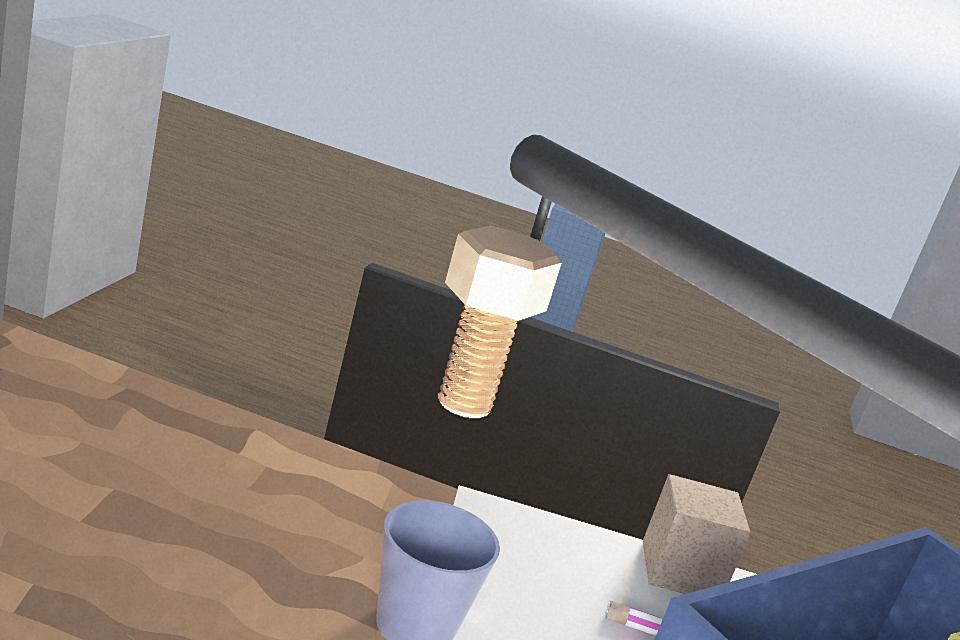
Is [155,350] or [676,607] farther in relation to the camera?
[155,350]

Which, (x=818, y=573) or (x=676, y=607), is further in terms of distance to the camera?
(x=818, y=573)

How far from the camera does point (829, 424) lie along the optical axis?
12.574 feet

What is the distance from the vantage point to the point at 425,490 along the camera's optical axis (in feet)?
3.05

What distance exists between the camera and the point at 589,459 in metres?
2.19

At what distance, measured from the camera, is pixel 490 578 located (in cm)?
83.6

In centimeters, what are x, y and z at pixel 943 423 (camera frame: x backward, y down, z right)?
(-15.2, 1.5, 6.7)

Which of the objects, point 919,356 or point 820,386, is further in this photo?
point 820,386

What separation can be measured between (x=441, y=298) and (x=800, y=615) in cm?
144.8

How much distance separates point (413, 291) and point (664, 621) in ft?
5.05

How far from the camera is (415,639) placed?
0.73 m

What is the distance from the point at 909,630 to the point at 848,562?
0.13 m

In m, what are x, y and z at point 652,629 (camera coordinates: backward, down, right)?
(-0.817, 0.239, 0.133)

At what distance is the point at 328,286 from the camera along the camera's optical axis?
3.78m

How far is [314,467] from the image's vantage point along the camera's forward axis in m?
0.92

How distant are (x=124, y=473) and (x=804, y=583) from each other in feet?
1.71

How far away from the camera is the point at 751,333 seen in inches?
178.34
